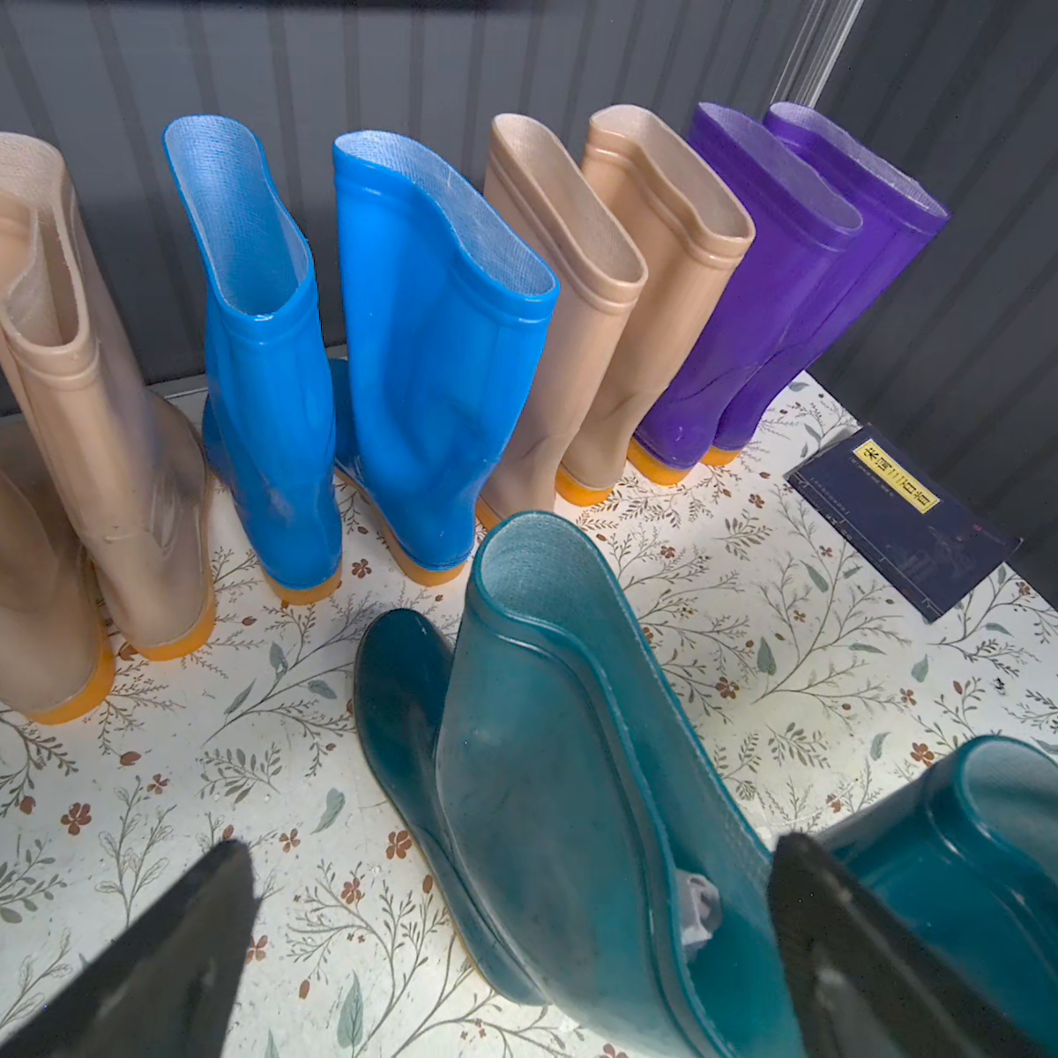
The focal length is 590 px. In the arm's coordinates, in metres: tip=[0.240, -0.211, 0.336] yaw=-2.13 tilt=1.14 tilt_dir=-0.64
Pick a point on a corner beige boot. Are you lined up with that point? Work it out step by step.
Corner beige boot: pixel (116, 443)
Spot straight below the gripper: (420, 981)
Error right in the picture ≈ -0.156 m
Error up in the picture ≈ 0.170 m
Picture right, in the arm's axes = (cos(yaw), sin(yaw)) = (cos(-2.13), sin(-2.13)) = (-0.531, -0.848)
Picture up, in the arm's axes = (-sin(yaw), cos(yaw)) = (0.848, -0.531)
Move = error right × picture right + error up × picture up = -0.156 × (-0.531, -0.848) + 0.170 × (0.848, -0.531) = (0.227, 0.042) m
Target = tip + move = (0.240, -0.211) + (0.227, 0.042) = (0.467, -0.169) m
Distance to move = √(0.227² + 0.042²) = 0.231 m
Lined up (within 0.02 m)? 0.231 ≥ 0.02, so no
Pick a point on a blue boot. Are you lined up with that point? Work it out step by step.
Blue boot: pixel (270, 431)
Spot straight below the gripper: (420, 981)
Error right in the picture ≈ -0.101 m
Error up in the picture ≈ 0.203 m
Picture right, in the arm's axes = (cos(yaw), sin(yaw)) = (cos(-2.13), sin(-2.13)) = (-0.531, -0.848)
Picture up, in the arm's axes = (-sin(yaw), cos(yaw)) = (0.848, -0.531)
Move = error right × picture right + error up × picture up = -0.101 × (-0.531, -0.848) + 0.203 × (0.848, -0.531) = (0.226, -0.022) m
Target = tip + move = (0.240, -0.211) + (0.226, -0.022) = (0.466, -0.233) m
Distance to move = √(0.226² + (-0.022)²) = 0.227 m
Lined up (within 0.02 m)? 0.227 ≥ 0.02, so no
